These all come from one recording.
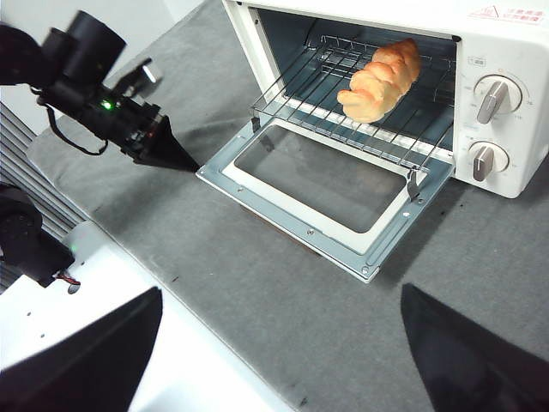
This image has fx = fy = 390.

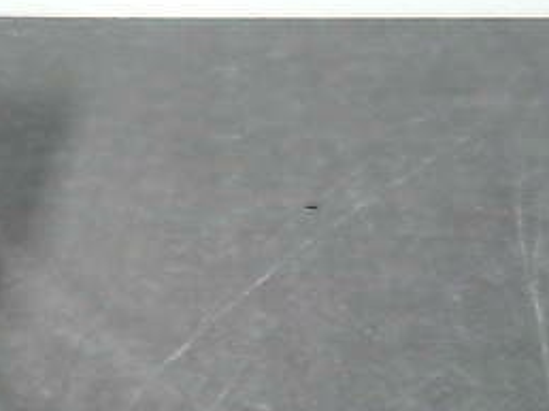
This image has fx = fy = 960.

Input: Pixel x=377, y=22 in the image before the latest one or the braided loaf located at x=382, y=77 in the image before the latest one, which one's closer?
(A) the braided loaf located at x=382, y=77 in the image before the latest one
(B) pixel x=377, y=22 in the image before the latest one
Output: (B) pixel x=377, y=22 in the image before the latest one
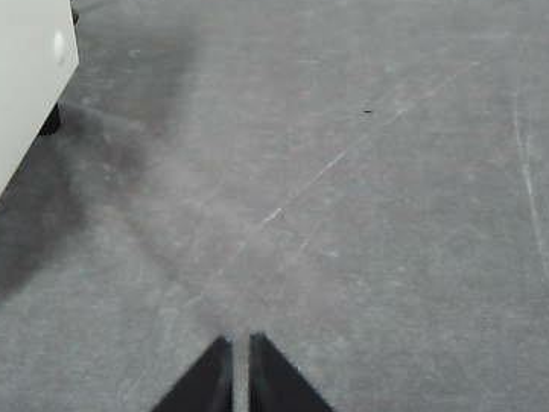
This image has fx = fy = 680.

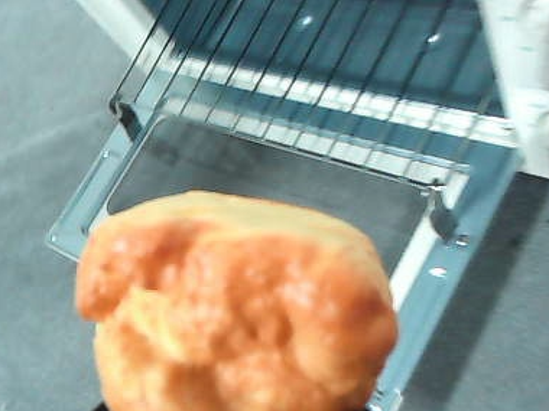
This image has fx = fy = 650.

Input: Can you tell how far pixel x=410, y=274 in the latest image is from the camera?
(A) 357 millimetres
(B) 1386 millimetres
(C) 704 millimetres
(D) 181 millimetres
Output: (A) 357 millimetres
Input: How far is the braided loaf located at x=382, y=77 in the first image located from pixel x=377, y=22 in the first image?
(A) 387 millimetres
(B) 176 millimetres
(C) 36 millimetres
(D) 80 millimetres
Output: (D) 80 millimetres
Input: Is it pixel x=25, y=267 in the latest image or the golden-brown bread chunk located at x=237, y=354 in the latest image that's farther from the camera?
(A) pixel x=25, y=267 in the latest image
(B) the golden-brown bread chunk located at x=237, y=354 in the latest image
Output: (A) pixel x=25, y=267 in the latest image
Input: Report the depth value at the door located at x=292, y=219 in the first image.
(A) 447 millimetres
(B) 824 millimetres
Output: (A) 447 millimetres
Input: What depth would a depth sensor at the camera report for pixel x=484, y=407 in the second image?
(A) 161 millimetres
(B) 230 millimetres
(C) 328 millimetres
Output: (C) 328 millimetres
